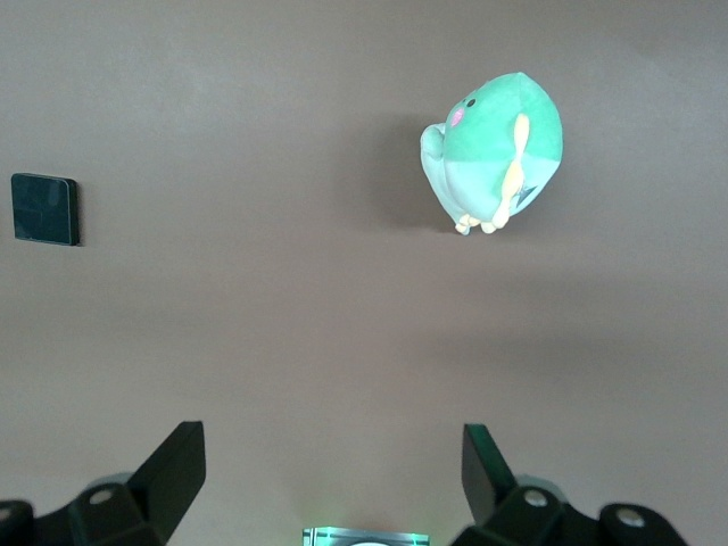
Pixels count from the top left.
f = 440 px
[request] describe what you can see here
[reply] a rounded green plush toy and a small dark squarish object sit apart on a plain greyish surface. dark gripper fingers poke in from the bottom corners, with part of a shiny, greenish-lit object between them at the edge.
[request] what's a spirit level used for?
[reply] it's used to check whether a surface is perfectly horizontal or vertical.
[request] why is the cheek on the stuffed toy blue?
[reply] the cheek is actually pink, not blue.
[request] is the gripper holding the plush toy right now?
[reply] no, the toy is well away from the gripper fingers.
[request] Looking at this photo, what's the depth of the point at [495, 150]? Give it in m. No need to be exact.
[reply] 0.36m
